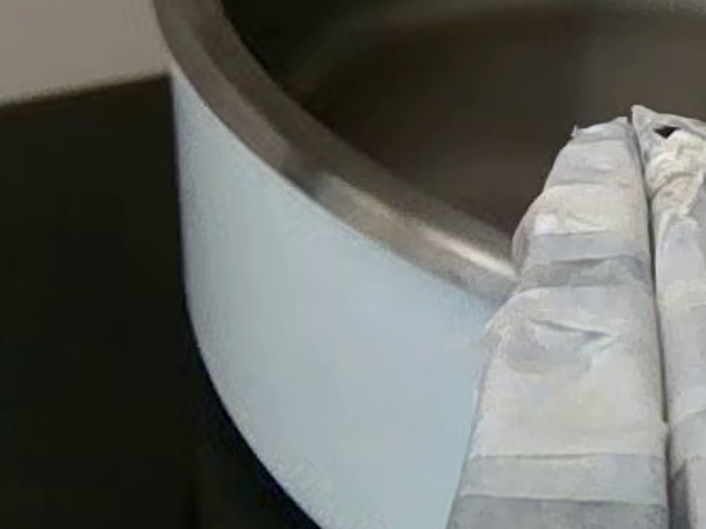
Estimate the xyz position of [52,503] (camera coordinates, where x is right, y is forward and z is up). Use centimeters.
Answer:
(-6.9, 27.5, -5.6)

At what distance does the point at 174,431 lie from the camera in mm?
292

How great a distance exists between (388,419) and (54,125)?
0.750 ft

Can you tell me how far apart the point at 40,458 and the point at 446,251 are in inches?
5.90

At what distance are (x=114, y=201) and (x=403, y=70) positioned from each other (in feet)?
0.344

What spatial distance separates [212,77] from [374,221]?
5.5 centimetres

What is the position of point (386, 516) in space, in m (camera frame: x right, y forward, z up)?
(0.008, 0.233, -0.053)

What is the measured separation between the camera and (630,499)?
3.10 inches

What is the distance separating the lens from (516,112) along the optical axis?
39.0 centimetres

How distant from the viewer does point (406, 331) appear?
0.196 m

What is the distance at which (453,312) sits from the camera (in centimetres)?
18.6

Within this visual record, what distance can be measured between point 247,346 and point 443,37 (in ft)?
0.585

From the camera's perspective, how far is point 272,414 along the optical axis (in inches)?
9.90

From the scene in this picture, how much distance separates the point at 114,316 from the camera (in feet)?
1.065

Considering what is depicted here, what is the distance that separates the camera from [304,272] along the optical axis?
0.695ft

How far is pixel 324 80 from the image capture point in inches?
14.19

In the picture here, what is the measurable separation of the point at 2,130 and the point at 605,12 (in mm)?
218

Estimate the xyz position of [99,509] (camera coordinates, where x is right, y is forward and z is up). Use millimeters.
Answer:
(-58, 273, -57)
